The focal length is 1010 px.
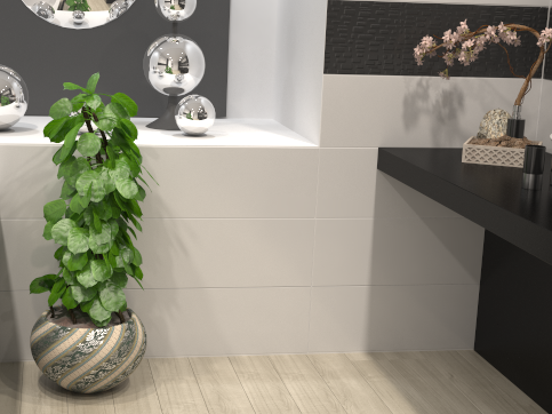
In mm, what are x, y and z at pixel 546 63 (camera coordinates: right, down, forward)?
(1060, -563, 4045)

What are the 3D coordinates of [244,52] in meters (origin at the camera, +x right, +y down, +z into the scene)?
(-0.15, -0.71, 4.64)

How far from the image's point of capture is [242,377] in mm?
3817

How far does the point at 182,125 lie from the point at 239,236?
50cm

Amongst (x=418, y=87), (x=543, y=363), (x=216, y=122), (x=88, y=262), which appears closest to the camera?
(x=88, y=262)

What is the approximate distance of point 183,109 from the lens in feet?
13.1

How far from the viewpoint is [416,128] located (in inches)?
158

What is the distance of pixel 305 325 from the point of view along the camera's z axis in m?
4.08

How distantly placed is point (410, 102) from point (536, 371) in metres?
1.11

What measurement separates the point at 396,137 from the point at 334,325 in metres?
0.79

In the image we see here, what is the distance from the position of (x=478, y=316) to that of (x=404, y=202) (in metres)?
0.59

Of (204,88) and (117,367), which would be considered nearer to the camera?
(117,367)

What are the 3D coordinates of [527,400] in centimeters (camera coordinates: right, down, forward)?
(92, 71, 375)

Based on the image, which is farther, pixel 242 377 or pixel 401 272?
pixel 401 272

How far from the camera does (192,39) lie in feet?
14.9

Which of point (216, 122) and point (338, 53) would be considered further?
point (216, 122)

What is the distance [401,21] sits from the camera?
390 centimetres

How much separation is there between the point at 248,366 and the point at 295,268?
43 cm

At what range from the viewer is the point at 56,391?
141 inches

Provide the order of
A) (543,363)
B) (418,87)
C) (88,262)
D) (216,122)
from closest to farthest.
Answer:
(88,262) < (543,363) < (418,87) < (216,122)

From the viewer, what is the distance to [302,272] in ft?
13.2

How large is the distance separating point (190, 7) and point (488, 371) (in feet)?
6.20

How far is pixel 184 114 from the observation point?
13.1 feet
